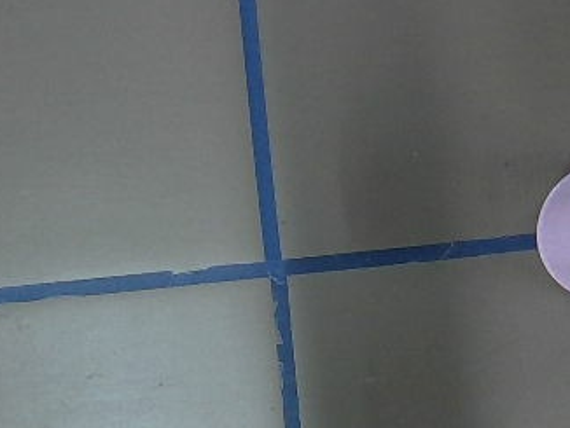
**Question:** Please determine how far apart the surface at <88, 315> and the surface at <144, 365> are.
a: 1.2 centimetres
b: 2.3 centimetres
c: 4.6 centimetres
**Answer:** c: 4.6 centimetres

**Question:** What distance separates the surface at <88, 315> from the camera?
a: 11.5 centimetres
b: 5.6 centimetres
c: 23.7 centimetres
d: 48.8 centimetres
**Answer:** d: 48.8 centimetres

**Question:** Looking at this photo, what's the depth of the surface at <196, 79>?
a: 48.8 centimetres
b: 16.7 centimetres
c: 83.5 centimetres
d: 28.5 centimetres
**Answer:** a: 48.8 centimetres

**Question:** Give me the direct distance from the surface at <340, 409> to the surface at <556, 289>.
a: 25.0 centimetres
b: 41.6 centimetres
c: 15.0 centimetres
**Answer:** c: 15.0 centimetres

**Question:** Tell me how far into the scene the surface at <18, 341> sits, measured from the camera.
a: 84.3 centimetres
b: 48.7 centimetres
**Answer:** b: 48.7 centimetres

